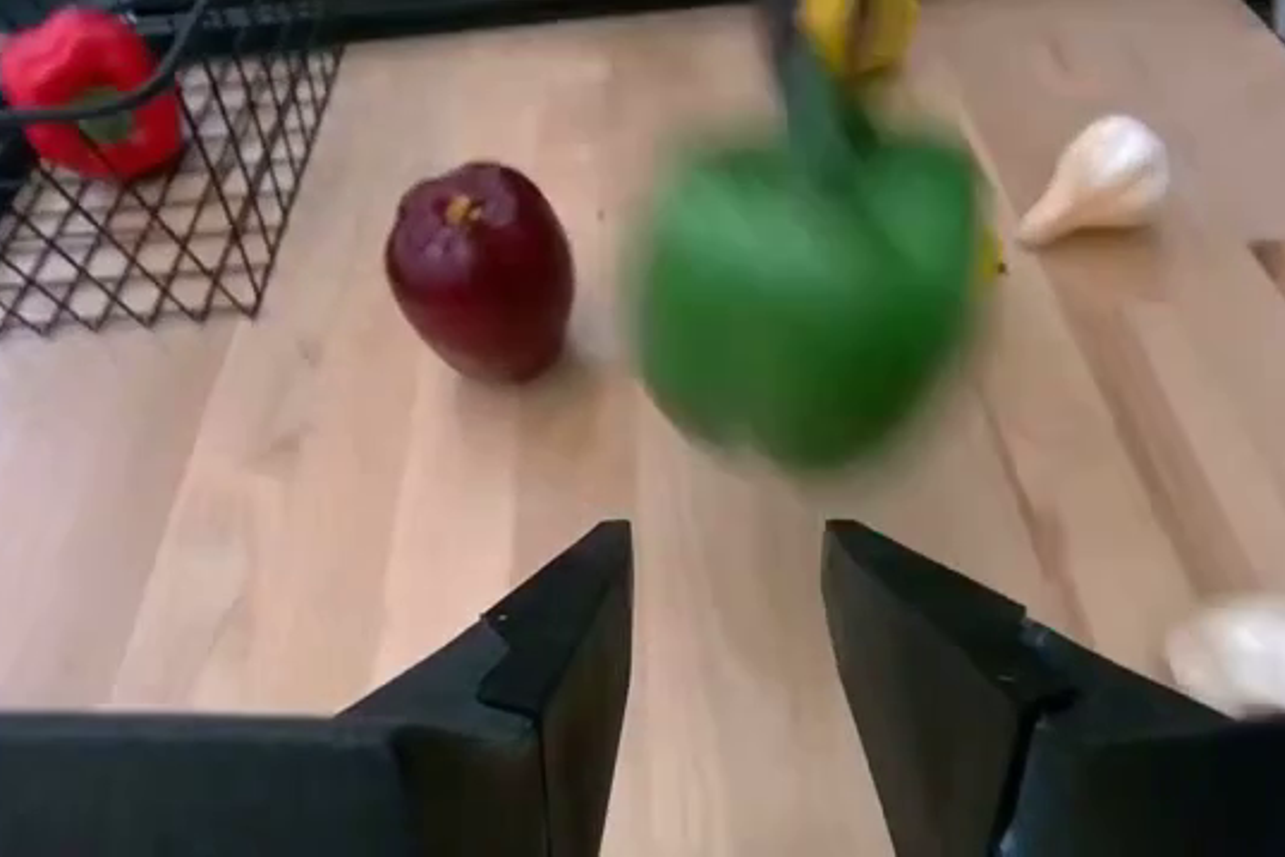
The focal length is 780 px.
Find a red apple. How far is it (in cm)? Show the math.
Position in the image: (479, 262)
Endpoints: (444, 176), (525, 380)
Span in pixels = √((525 - 444)² + (380 - 176)²) = 219 px
Real span ≈ 8.4 cm
Distance from the camera = focal length × real span / span in pixels = 780 × 8.4 / 219 = 29.9 cm
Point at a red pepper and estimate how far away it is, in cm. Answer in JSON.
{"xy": [75, 58], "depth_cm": 38.4}
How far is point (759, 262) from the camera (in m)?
0.13
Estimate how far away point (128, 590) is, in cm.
29.1
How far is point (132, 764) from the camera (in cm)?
3.6
